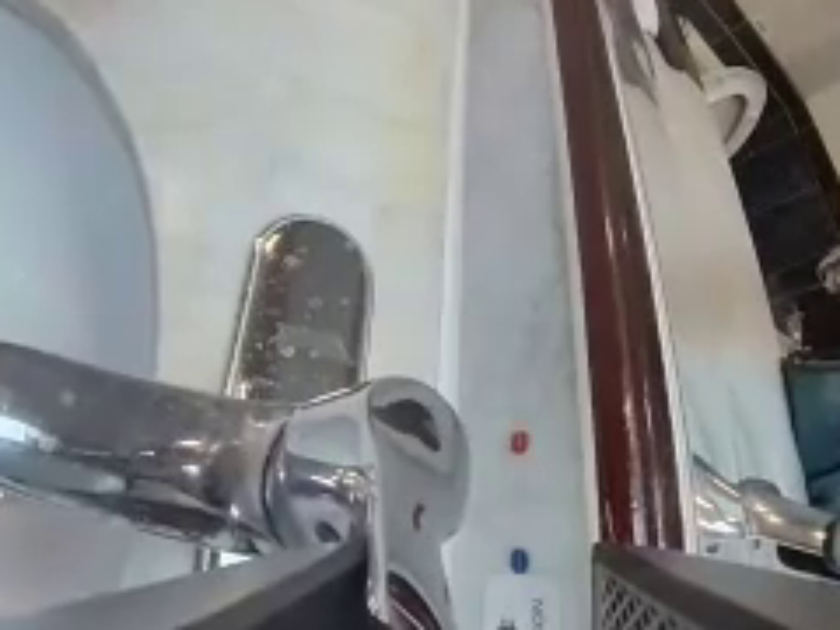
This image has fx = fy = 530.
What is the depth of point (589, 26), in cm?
31.1
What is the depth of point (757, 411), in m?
0.588
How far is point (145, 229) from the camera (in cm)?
22.4
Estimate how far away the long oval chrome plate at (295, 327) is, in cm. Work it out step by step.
Physical span ≈ 6.4 cm
Edge pixels: (239, 305), (368, 317)
Span in the image = √((368 − 239)² + (317 − 305)²) = 130 px
Depth = focal length × physical span / span in the image = 530 × 6.4 / 130 = 26.1 cm
